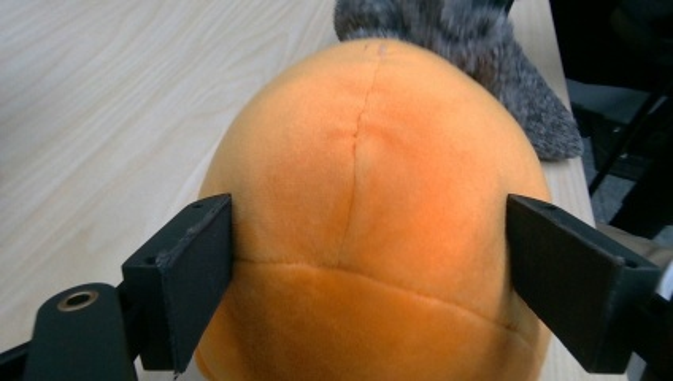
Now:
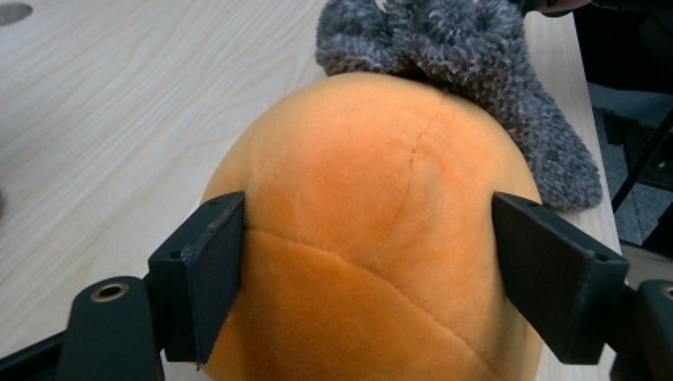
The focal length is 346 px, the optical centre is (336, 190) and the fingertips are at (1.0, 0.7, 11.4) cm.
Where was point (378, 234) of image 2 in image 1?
[384, 164]
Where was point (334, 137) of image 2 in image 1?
[347, 79]
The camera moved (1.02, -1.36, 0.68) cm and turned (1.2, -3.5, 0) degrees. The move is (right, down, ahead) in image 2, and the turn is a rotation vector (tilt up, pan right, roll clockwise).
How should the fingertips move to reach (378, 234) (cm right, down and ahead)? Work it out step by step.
In image 1: (384, 164)
Lens distortion: small
With the camera's turn undone = (384, 164) rotated by (-1.2, 3.5, 0) degrees = (406, 171)
Disparity in y = 171 - 234 = -63 px
Pixels from centre = 171 - 190 = -19 px
Depth = (focal length * move down - pixels from centre * move ahead) / disparity = (346 * (-1.36) - (-19) * 0.68) / (-63) = (-470.56 - (-12.92)) / (-63) = -457.64 / (-63) = 7.3 cm
Right of the camera = (x - centre x) * depth / focal length = (378 - 336) * 7.3 / 346 = 0.9 cm
Down from the camera = (y - centre y) * depth / focal length = (234 - 190) * 7.3 / 346 = 0.9 cm
From the fingertips = (right, down, depth) - fingertips = (0.9, 0.9, 7.3) - (1.0, 0.7, 11.4) = (-0.1, 0.2, -4.1) cm
Is that point where the fingertips would close? maybe
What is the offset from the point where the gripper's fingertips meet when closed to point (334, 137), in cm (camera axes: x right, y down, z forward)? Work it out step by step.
In image 1: (347, 79)
Lens distortion: small
With the camera's turn undone = (347, 79) rotated by (-1.2, 3.5, 0) degrees = (368, 87)
Disparity in y = 87 - 137 = -50 px
Pixels from centre = 87 - 190 = -103 px
Depth = (focal length * move down - pixels from centre * move ahead) / disparity = (346 * (-1.36) - (-103) * 0.68) / (-50) = (-470.56 - (-70.04)) / (-50) = -400.52 / (-50) = 8.0 cm
Right of the camera = (x - centre x) * depth / focal length = (334 - 336) * 8.0 / 346 = 0.0 cm
Down from the camera = (y - centre y) * depth / focal length = (137 - 190) * 8.0 / 346 = -1.2 cm
From the fingertips = (right, down, depth) - fingertips = (0.0, -1.2, 8.0) - (1.0, 0.7, 11.4) = (-1.0, -1.9, -3.4) cm
Is that point where the fingertips would close? no
